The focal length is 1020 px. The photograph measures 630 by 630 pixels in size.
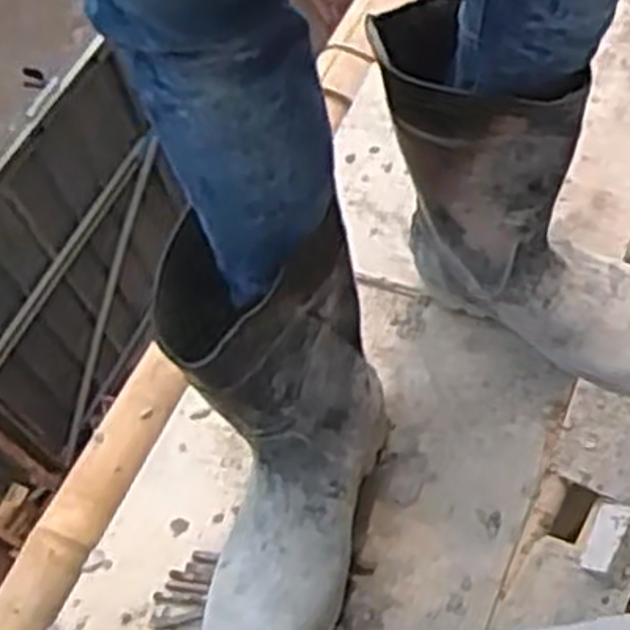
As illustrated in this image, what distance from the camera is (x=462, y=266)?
77.5 cm

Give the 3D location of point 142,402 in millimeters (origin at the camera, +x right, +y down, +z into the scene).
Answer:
(-157, 83, 970)

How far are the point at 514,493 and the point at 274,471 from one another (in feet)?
0.61

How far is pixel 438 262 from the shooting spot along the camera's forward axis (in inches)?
31.99

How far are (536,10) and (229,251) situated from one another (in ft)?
0.75

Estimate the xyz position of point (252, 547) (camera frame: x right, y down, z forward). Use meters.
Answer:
(-0.044, 0.167, 0.731)

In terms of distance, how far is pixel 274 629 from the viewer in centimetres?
68.2

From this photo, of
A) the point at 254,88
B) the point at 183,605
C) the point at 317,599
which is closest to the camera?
the point at 254,88

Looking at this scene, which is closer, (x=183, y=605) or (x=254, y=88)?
(x=254, y=88)

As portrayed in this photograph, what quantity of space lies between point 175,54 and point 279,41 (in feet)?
0.20

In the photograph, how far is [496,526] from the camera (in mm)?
742

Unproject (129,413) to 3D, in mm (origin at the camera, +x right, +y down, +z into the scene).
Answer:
(-168, 93, 966)

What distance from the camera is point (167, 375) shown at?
976mm

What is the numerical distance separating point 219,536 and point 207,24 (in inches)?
17.98

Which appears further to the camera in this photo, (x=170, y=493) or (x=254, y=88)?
(x=170, y=493)

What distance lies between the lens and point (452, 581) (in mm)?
730

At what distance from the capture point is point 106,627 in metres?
0.79

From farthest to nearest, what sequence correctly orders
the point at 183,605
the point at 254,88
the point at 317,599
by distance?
the point at 183,605 → the point at 317,599 → the point at 254,88

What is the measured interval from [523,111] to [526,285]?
152 mm

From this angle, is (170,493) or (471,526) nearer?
(471,526)

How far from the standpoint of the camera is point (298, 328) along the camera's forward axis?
0.64 meters

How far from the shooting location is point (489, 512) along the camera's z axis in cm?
75.0

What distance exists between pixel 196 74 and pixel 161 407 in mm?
488
